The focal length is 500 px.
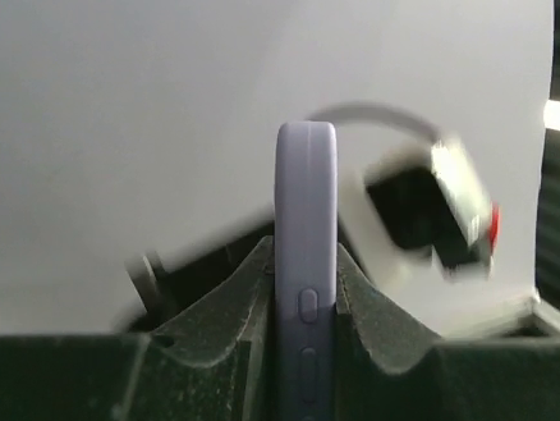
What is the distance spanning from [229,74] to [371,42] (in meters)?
0.21

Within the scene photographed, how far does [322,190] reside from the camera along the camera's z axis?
10.1 cm

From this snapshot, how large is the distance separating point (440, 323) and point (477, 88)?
1.435ft

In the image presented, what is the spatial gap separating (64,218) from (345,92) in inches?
17.44

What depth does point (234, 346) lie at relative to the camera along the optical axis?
0.236ft

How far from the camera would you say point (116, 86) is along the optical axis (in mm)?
681

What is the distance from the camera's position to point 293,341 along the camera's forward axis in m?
0.10

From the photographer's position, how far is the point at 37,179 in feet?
2.32

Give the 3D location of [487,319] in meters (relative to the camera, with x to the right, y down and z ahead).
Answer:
(0.395, 0.207, 0.936)

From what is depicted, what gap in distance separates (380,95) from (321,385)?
68.3 cm

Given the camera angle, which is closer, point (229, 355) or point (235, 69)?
point (229, 355)

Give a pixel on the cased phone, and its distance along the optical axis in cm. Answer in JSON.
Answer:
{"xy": [306, 210], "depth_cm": 10.0}

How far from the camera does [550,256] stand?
9.763 ft

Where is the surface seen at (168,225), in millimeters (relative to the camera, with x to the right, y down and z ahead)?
(-165, 22, 757)

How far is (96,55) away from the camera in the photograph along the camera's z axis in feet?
2.19

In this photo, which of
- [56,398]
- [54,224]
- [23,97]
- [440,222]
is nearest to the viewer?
[56,398]

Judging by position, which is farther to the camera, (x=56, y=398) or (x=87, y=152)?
(x=87, y=152)

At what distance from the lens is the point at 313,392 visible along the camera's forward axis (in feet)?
0.32
